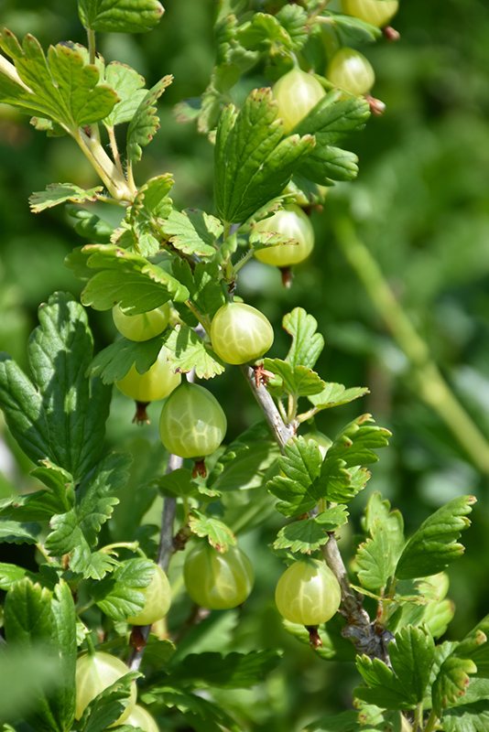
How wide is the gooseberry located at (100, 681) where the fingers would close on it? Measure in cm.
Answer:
The gooseberry located at (100, 681) has a width of 1.9 cm.
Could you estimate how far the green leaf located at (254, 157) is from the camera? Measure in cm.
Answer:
Looking through the camera, the green leaf located at (254, 157) is about 26.4 cm away.
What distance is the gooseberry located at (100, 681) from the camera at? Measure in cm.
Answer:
In this image, the depth of the gooseberry located at (100, 681) is roughly 27.3 cm.
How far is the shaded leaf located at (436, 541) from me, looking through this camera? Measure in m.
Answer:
In this image, the depth of the shaded leaf located at (436, 541) is roughly 0.273 m.
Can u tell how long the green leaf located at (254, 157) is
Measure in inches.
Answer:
The longest measurement of the green leaf located at (254, 157) is around 1.3 in.
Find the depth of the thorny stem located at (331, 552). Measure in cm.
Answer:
The camera sees the thorny stem located at (331, 552) at a depth of 28.1 cm.
